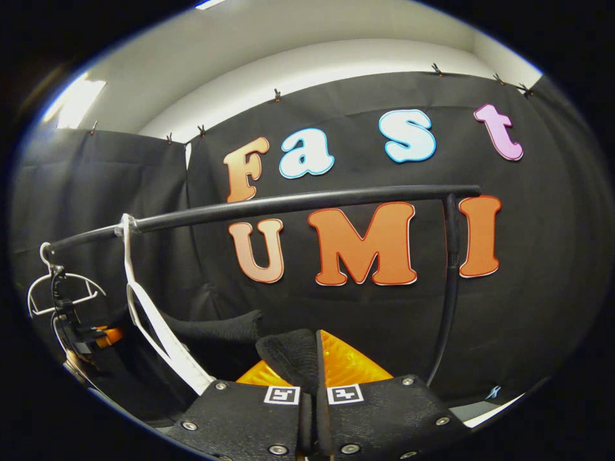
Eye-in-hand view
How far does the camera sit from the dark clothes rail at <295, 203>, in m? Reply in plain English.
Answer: 0.20 meters.
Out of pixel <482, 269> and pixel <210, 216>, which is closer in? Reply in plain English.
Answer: The nearer one is pixel <210, 216>.
